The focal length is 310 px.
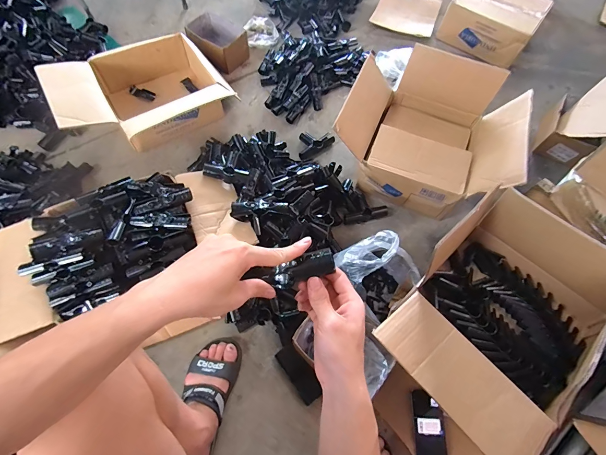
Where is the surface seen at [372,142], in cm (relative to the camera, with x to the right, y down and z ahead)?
(20.1, -24.6, 89.5)

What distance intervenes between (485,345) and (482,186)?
0.412 m

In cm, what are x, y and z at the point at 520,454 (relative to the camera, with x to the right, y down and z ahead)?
(34.8, 36.5, 49.5)

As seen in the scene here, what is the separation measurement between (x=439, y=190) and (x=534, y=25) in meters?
0.886

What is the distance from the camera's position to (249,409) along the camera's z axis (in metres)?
0.700

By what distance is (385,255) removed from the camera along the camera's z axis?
2.403 feet

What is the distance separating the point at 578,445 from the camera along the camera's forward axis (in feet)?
2.170

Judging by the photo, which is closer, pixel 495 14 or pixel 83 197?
pixel 83 197

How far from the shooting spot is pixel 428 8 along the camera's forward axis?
4.693ft

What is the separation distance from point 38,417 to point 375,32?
157.7cm

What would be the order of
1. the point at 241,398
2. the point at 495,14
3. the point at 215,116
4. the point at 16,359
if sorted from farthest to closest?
the point at 495,14 > the point at 215,116 > the point at 241,398 > the point at 16,359

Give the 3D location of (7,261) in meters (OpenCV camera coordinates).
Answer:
(-0.658, 0.076, 0.661)

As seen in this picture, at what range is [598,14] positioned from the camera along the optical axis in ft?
4.972

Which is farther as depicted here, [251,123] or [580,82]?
[580,82]

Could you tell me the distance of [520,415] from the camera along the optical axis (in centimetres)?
52.4

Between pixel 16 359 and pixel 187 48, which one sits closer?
pixel 16 359

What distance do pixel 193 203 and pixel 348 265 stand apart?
406mm

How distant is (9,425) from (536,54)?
76.83 inches

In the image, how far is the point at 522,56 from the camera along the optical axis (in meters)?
1.353

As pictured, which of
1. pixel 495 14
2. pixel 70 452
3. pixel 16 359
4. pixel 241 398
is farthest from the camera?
pixel 495 14

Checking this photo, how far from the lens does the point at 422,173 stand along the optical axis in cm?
85.5

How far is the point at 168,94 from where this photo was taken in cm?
106.7

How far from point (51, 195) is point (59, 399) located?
75.8cm
